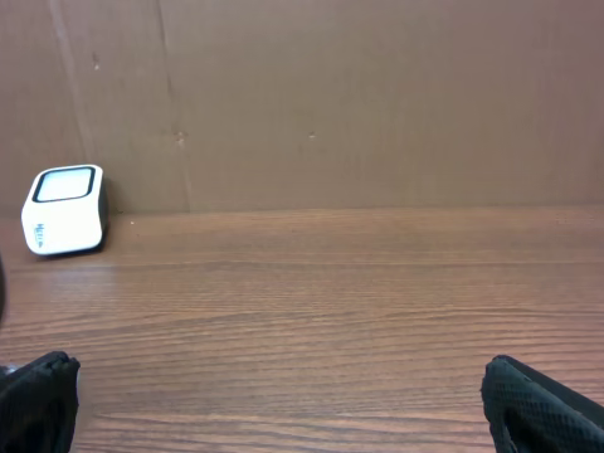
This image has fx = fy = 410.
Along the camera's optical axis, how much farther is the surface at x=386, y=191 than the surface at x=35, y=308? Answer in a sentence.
That's about 0.214 m.
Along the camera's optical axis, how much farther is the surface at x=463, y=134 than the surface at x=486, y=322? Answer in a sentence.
That's about 0.206 m.
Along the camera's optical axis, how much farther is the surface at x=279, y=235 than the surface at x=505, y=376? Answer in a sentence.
That's about 0.473 m.
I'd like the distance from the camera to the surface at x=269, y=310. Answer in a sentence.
The camera is 0.413 m from the surface at x=269, y=310.
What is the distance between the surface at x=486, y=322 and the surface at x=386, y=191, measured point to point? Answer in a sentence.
It comes to 0.287 m.
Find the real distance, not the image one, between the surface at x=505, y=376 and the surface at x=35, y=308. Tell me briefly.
About 0.469 m, straight-line.
